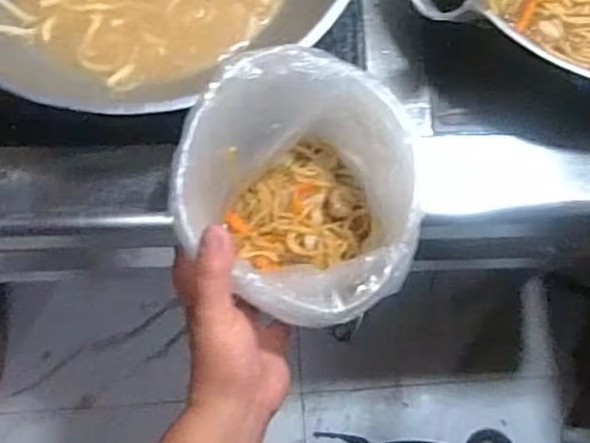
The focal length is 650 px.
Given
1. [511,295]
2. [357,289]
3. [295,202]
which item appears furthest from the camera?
[511,295]

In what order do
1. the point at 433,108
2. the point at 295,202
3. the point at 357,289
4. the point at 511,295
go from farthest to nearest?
the point at 511,295
the point at 433,108
the point at 295,202
the point at 357,289

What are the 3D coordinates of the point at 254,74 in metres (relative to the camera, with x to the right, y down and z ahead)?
(-0.024, -0.088, 0.392)

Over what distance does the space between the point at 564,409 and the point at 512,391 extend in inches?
4.03

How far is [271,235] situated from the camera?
0.461 m

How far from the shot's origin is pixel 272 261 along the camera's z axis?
45.5 cm

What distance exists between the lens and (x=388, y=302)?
1265 millimetres

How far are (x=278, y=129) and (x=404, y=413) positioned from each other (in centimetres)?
95.7

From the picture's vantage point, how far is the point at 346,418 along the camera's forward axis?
1254 millimetres

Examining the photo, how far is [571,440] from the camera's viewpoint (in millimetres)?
1218

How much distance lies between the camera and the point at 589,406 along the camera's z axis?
3.968 ft

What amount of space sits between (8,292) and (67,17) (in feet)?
2.812

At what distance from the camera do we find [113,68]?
486 mm

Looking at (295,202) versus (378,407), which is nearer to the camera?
(295,202)

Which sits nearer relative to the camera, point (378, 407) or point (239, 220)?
point (239, 220)

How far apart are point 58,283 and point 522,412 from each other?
92.4 cm

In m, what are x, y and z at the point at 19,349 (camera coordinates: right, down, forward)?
(-0.527, 0.244, 1.261)

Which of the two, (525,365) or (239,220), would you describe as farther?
(525,365)

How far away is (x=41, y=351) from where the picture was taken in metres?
1.289

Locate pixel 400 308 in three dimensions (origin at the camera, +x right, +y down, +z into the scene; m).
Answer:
(0.203, 0.167, 1.253)

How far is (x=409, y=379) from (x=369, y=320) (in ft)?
0.458

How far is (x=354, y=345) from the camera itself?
125.2 cm

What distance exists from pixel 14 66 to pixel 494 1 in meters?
0.358
